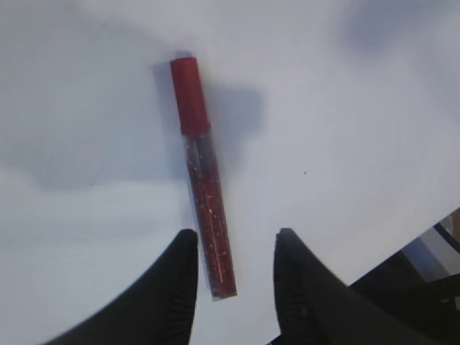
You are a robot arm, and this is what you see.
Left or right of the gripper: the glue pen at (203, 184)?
Left.
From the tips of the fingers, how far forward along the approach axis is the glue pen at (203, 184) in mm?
51 mm.
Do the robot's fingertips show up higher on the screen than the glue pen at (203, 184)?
No.
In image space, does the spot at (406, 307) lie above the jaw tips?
No.
